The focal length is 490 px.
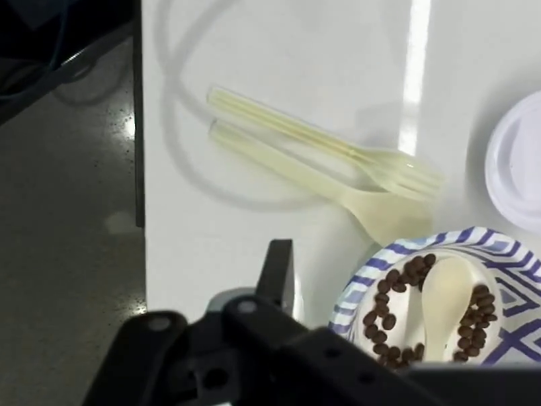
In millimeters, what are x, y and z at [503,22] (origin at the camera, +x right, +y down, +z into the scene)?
(140, -109, 278)

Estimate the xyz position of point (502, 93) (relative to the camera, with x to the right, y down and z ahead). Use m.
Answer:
(0.143, -0.068, 0.289)

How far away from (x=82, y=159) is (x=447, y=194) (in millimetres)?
1031

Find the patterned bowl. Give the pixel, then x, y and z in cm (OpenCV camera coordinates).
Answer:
(525, 296), at (16.1, 6.0, 29.6)

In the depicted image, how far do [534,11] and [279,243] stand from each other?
0.238 m

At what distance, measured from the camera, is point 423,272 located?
0.314 m

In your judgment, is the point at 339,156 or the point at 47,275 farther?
the point at 47,275

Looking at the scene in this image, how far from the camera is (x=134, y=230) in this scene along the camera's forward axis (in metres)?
1.224

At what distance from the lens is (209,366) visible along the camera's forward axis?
0.116m

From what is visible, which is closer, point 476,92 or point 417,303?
point 476,92

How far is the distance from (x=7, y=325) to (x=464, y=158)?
1261 millimetres

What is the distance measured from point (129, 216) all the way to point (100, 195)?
0.262 feet

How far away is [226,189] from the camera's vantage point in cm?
29.8

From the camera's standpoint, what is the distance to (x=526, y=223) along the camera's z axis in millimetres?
308

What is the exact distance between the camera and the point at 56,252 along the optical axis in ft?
4.044

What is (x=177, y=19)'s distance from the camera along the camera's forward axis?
0.898 feet

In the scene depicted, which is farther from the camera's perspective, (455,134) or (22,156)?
(22,156)

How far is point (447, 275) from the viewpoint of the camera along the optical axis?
31.3cm
